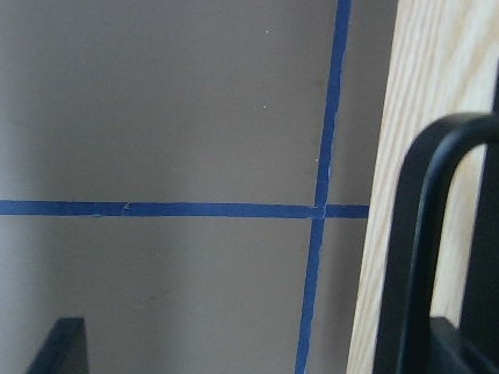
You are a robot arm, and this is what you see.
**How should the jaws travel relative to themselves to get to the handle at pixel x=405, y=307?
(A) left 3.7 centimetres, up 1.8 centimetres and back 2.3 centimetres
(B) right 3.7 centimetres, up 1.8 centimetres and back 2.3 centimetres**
B

